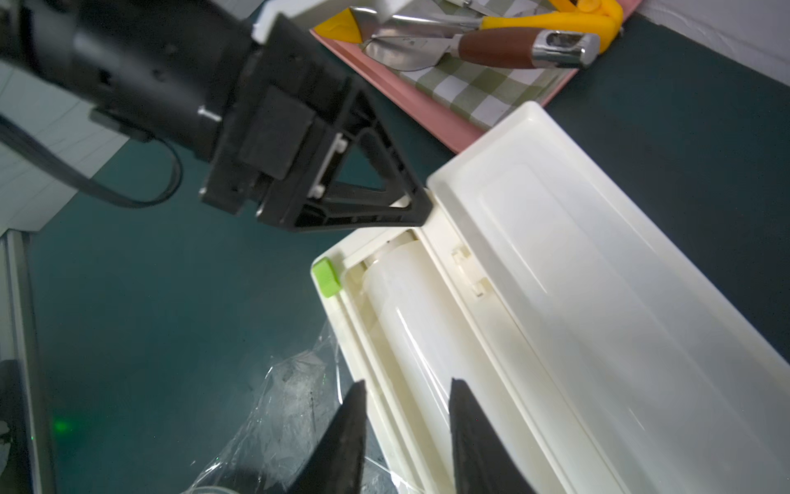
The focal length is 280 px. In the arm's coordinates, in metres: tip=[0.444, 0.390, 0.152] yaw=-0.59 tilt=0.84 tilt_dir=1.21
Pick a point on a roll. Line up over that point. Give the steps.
Roll: pixel (410, 308)
Spot straight below the gripper: (435, 383)
Offset right in the picture ≈ -0.014 m
Offset up in the picture ≈ 0.040 m
Picture right, in the arm's axes = (cos(yaw), sin(yaw)) = (cos(-0.59), sin(-0.59)) = (0.831, -0.556)
Picture up, in the arm's axes = (-sin(yaw), cos(yaw)) = (0.556, 0.831)
Move = offset right * picture right + offset up * picture up = -0.014 * (0.831, -0.556) + 0.040 * (0.556, 0.831) = (0.011, 0.041) m
New position = tip + move = (0.444, 0.390) + (0.011, 0.041) = (0.455, 0.431) m
Distance to move = sqrt(0.011^2 + 0.041^2) = 0.042 m
Already lined up (within 0.02 m)? 0.042 >= 0.02, so no
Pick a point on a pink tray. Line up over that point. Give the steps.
Pink tray: pixel (431, 120)
Spot straight below the gripper: (435, 383)
Offset right in the picture ≈ 0.000 m
Offset up in the picture ≈ 0.224 m
Picture right, in the arm's axes = (cos(yaw), sin(yaw)) = (cos(-0.59), sin(-0.59)) = (0.831, -0.556)
Picture up, in the arm's axes = (-sin(yaw), cos(yaw)) = (0.556, 0.831)
Move = offset right * picture right + offset up * picture up = 0.000 * (0.831, -0.556) + 0.224 * (0.556, 0.831) = (0.125, 0.186) m
New position = tip + move = (0.444, 0.390) + (0.125, 0.186) = (0.569, 0.576) m
Distance to move = sqrt(0.125^2 + 0.186^2) = 0.224 m
Already lined up (within 0.02 m)? 0.224 >= 0.02, so no
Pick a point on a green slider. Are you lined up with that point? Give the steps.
Green slider: pixel (325, 278)
Spot straight below the gripper: (435, 383)
Offset right in the picture ≈ -0.064 m
Offset up in the picture ≈ 0.057 m
Picture right, in the arm's axes = (cos(yaw), sin(yaw)) = (cos(-0.59), sin(-0.59)) = (0.831, -0.556)
Picture up, in the arm's axes = (-sin(yaw), cos(yaw)) = (0.556, 0.831)
Move = offset right * picture right + offset up * picture up = -0.064 * (0.831, -0.556) + 0.057 * (0.556, 0.831) = (-0.021, 0.083) m
New position = tip + move = (0.444, 0.390) + (-0.021, 0.083) = (0.423, 0.473) m
Distance to move = sqrt((-0.021)^2 + 0.083^2) = 0.086 m
Lined up (within 0.02 m)? 0.086 >= 0.02, so no
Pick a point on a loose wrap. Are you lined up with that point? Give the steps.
Loose wrap: pixel (290, 406)
Spot straight below the gripper: (435, 383)
Offset right in the picture ≈ -0.136 m
Offset up in the picture ≈ -0.027 m
Picture right, in the arm's axes = (cos(yaw), sin(yaw)) = (cos(-0.59), sin(-0.59)) = (0.831, -0.556)
Picture up, in the arm's axes = (-sin(yaw), cos(yaw)) = (0.556, 0.831)
Move = offset right * picture right + offset up * picture up = -0.136 * (0.831, -0.556) + (-0.027) * (0.556, 0.831) = (-0.128, 0.053) m
New position = tip + move = (0.444, 0.390) + (-0.128, 0.053) = (0.316, 0.443) m
Distance to move = sqrt((-0.128)^2 + 0.053^2) = 0.139 m
Lined up (within 0.02 m)? 0.139 >= 0.02, so no
